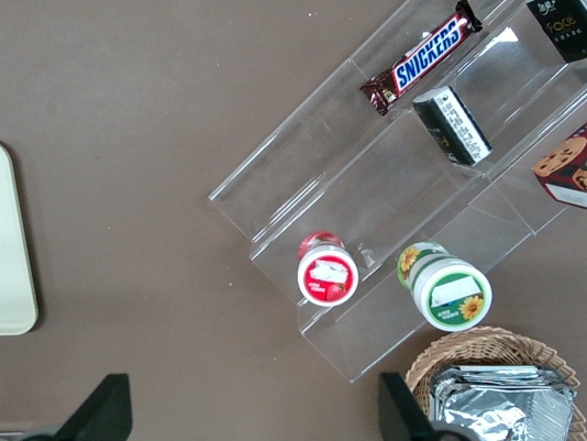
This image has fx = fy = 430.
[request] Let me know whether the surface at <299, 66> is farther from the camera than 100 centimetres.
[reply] nope
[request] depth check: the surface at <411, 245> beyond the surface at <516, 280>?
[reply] nope
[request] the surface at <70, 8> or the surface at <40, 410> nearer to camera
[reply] The surface at <70, 8>, by the look of it.
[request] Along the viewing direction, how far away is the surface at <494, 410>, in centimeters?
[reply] Maybe 53.6 centimetres.
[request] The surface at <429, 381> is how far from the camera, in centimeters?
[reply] About 55.8 centimetres from the camera.
